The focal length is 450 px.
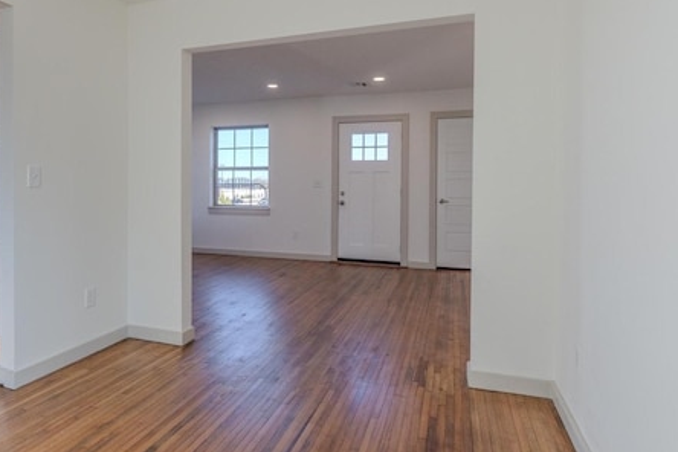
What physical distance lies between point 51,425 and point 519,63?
2.96 metres

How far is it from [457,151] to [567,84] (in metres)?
3.98

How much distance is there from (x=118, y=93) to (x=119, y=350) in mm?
1796

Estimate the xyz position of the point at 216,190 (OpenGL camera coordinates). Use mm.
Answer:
(-2023, 589, -7155)

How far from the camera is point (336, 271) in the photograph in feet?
19.7

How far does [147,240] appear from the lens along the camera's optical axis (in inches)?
126

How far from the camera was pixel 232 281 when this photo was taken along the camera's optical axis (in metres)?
5.27

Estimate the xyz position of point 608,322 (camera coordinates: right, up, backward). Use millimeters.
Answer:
(934, -333, -1715)

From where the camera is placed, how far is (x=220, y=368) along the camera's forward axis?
9.20 feet

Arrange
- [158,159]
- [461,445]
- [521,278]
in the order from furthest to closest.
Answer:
1. [158,159]
2. [521,278]
3. [461,445]

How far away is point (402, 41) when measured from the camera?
12.8 ft

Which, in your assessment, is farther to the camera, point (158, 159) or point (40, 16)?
point (158, 159)

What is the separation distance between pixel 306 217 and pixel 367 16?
432 centimetres

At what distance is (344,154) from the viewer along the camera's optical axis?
6.55m

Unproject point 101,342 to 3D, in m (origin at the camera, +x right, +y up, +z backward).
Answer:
(-1.63, -0.80, -3.00)

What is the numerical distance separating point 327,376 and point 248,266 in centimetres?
369

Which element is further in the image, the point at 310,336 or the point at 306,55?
the point at 306,55

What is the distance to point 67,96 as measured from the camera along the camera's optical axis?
2.59 m

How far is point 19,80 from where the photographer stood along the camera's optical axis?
2271 millimetres

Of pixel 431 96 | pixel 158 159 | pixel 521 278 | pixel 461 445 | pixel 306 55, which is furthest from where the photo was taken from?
pixel 431 96

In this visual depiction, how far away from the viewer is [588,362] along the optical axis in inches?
76.9

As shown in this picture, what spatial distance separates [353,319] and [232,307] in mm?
1141

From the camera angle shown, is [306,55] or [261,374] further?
[306,55]
